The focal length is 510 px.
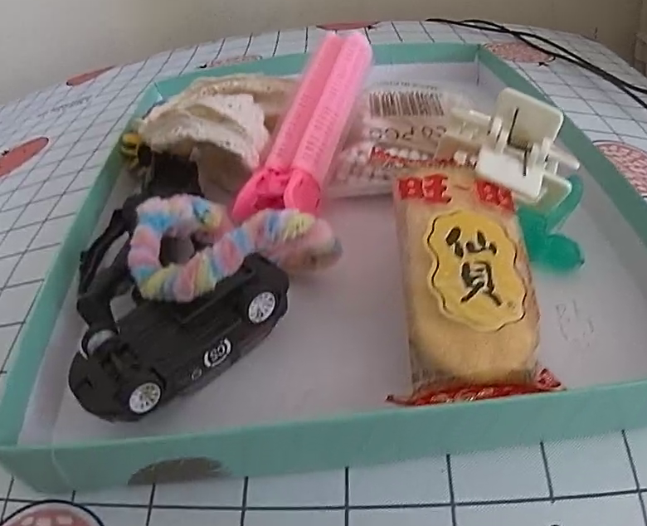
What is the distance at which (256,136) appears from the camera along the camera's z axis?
0.198 m

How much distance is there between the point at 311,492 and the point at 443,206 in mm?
92

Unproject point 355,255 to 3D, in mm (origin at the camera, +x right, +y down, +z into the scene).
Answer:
(12, -3, 196)

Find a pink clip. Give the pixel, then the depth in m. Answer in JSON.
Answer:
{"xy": [316, 119], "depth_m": 0.201}

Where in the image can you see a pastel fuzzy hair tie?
[208, 247]

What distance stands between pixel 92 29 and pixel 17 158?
10.55 inches

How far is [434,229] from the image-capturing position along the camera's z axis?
0.481 feet

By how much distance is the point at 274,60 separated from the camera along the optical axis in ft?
1.084

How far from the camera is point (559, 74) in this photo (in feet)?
1.207

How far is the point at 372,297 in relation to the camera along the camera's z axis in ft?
0.585

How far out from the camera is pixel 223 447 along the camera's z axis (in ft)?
0.385

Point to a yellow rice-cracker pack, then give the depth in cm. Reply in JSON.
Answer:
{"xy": [474, 285], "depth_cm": 13.5}

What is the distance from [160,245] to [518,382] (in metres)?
0.119

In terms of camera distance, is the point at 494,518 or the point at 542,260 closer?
the point at 494,518

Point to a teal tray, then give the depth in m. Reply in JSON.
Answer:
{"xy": [366, 447], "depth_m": 0.122}

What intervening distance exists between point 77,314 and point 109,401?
0.222 ft

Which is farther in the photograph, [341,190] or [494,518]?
[341,190]

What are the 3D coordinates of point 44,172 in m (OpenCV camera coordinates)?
(-0.196, -0.078, 0.328)

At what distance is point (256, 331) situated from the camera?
153mm

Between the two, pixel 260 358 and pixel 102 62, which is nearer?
pixel 260 358

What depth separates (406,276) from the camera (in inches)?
5.65

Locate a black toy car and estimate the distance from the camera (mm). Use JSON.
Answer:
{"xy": [182, 343], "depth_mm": 141}
